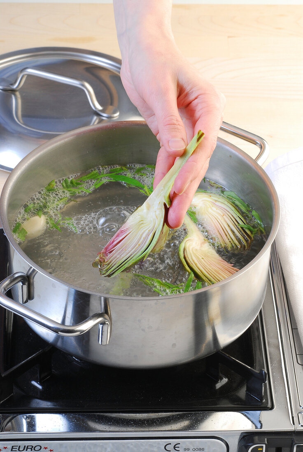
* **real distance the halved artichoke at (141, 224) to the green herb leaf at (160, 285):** 62 mm.
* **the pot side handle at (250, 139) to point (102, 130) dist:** 140 mm.
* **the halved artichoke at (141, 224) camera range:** 608 mm.
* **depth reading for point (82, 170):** 686 mm.
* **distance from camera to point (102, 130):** 660 mm.
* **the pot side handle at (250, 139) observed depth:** 647 mm.
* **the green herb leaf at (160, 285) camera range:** 577 mm.
